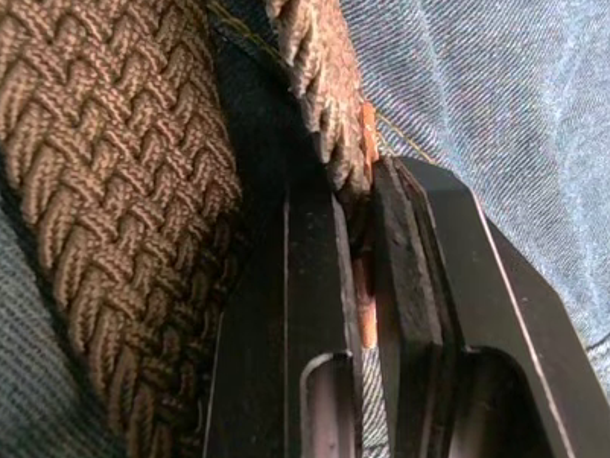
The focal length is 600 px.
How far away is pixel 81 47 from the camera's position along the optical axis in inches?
2.94

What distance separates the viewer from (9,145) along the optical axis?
72mm

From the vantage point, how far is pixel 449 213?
0.074 m

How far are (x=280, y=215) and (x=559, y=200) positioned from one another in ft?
0.374

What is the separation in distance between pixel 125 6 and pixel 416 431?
64 mm

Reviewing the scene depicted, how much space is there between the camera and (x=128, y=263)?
77mm

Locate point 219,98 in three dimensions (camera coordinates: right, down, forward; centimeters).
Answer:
(-1.3, -2.0, 9.0)

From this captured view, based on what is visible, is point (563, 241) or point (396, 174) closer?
point (396, 174)

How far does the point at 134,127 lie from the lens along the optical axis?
0.257ft

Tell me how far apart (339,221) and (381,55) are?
5.4 centimetres

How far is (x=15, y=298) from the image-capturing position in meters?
0.075

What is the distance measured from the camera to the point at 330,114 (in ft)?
0.254

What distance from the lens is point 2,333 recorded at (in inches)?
2.91

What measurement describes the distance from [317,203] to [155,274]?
2.3 centimetres

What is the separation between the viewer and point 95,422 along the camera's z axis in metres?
0.078

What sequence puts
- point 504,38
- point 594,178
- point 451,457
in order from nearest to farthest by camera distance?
point 451,457
point 504,38
point 594,178

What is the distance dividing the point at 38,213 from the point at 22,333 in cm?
1.5

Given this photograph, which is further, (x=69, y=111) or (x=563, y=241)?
(x=563, y=241)

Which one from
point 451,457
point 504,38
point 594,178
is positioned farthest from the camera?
point 594,178

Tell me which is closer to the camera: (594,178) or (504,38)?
(504,38)

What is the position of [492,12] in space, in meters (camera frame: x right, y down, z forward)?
(0.046, -0.053, 0.143)

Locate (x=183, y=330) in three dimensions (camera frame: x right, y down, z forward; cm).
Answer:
(-1.6, 1.3, 8.0)
